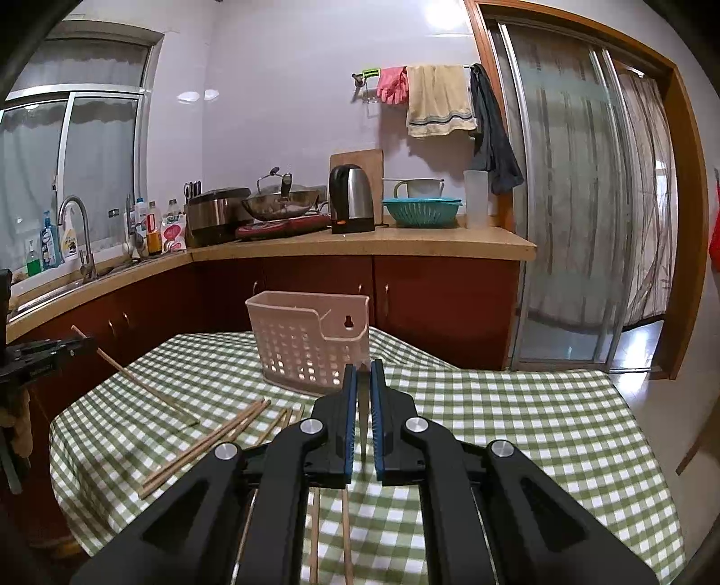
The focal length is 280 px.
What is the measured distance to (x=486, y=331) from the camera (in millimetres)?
671

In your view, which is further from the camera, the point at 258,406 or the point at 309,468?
the point at 258,406

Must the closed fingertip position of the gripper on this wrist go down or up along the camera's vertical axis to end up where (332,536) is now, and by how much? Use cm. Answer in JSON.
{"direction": "down", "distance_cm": 18.2}

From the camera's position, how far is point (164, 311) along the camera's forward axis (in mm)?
809

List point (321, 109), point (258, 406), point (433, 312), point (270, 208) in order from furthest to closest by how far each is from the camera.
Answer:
point (321, 109), point (270, 208), point (433, 312), point (258, 406)

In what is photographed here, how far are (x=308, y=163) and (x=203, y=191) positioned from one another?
813 mm

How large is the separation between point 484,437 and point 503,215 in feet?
3.238

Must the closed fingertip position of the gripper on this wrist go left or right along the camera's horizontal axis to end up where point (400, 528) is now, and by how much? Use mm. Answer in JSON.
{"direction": "right", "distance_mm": 36}

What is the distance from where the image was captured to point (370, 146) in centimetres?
111.7

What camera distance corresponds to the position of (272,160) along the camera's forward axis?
1.277 metres

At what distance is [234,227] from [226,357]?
2.446 ft

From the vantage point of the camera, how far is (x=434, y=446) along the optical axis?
0.068 metres

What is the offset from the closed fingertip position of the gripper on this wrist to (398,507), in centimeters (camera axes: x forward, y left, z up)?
(9.0, -3.5, -16.8)

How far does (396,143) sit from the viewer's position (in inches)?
42.38

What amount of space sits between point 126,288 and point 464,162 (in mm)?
1369

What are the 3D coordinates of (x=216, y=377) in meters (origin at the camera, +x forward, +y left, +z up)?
(0.452, 0.273, -0.139)

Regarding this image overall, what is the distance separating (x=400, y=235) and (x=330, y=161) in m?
0.715

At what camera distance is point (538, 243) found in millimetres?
1223

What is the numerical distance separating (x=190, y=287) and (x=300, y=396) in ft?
2.616

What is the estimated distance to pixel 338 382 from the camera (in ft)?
1.270

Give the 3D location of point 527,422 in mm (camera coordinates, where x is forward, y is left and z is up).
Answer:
(303, -227, -163)

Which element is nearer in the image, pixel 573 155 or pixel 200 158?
pixel 573 155

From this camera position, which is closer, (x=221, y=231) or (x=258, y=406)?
(x=258, y=406)

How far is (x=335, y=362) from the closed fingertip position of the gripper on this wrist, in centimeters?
25.2

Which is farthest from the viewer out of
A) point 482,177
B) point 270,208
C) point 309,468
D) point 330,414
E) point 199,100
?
point 199,100

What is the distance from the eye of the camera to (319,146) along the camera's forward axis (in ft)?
3.878

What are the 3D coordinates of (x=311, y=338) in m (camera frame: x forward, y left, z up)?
(0.369, 0.069, -0.048)
